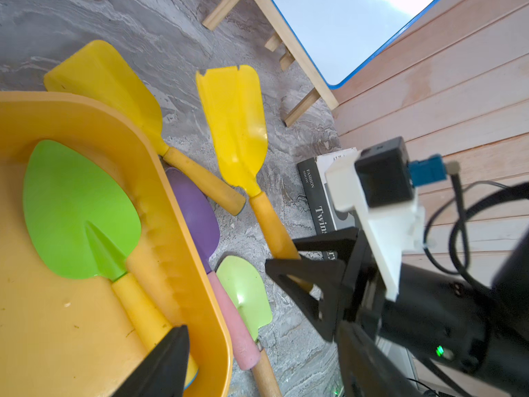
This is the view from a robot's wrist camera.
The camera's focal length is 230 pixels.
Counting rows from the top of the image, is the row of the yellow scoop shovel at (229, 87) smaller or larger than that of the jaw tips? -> smaller
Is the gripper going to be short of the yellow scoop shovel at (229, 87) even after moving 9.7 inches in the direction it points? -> no
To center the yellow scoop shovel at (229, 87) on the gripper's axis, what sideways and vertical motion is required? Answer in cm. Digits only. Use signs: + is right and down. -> -2.6, -8.2
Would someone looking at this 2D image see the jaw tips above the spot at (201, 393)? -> yes
